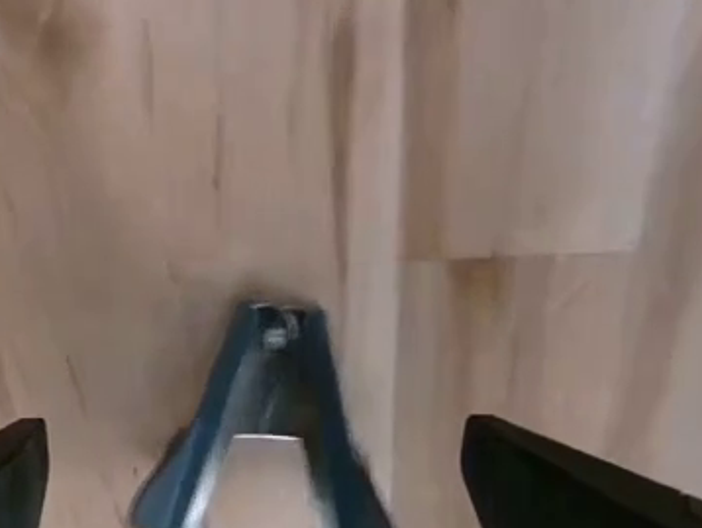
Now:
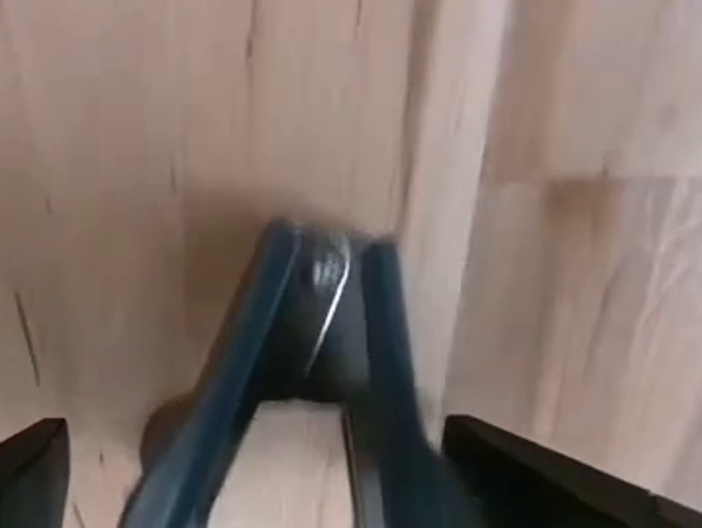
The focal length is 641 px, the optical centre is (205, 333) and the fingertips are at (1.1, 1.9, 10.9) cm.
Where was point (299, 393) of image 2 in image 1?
[266, 428]
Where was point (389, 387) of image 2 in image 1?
[329, 421]
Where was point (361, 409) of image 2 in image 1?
[313, 440]
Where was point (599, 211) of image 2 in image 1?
[497, 282]
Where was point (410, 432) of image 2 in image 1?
[346, 457]
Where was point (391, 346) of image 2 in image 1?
[329, 389]
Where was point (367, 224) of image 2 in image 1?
[319, 301]
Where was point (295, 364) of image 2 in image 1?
[260, 405]
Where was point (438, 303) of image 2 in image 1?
[379, 357]
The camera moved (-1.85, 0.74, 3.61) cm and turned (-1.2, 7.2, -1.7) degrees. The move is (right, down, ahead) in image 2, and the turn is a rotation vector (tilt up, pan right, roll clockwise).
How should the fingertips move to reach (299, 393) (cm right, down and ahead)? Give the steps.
Match in image 1: (266, 428)
Lens distortion: small
With the camera's turn undone = (266, 428) rotated by (1.2, -7.2, 1.7) degrees = (183, 415)
Parallax in x = 183 − 299 = -116 px
Pixels from centre = 183 − 205 = -22 px
Depth = (focal length × move right − pixels from centre × move ahead) / parallax = (641 × (-1.85) − (-22) × 3.61) / (-116) = (-1185.85 − (-79.42)) / (-116) = -1106.43 / (-116) = 9.5 cm
Right of the camera = (x − centre x) × depth / focal length = (299 − 205) × 9.5 / 641 = 1.4 cm
Down from the camera = (y − centre y) × depth / focal length = (393 − 333) × 9.5 / 641 = 0.9 cm
Offset = (right, down, depth) − fingertips = (1.4, 0.9, 9.5) − (1.1, 1.9, 10.9) = (0.3, -1.0, -1.4) cm
Would the fingertips close on that exact spot? maybe
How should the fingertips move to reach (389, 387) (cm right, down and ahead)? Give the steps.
Match in image 1: (329, 421)
Lens distortion: small
With the camera's turn undone = (329, 421) rotated by (1.2, -7.2, 1.7) degrees = (244, 408)
Parallax in x = 244 − 389 = -145 px
Pixels from centre = 244 − 205 = 39 px
Depth = (focal length × move right − pixels from centre × move ahead) / parallax = (641 × (-1.85) − 39 × 3.61) / (-145) = (-1185.85 − 140.79) / (-145) = -1326.64 / (-145) = 9.1 cm
Right of the camera = (x − centre x) × depth / focal length = (389 − 205) × 9.1 / 641 = 2.6 cm
Down from the camera = (y − centre y) × depth / focal length = (387 − 333) × 9.1 / 641 = 0.8 cm
Offset = (right, down, depth) − fingertips = (2.6, 0.8, 9.1) − (1.1, 1.9, 10.9) = (1.5, -1.1, -1.8) cm
Would the fingertips close on that exact spot? maybe
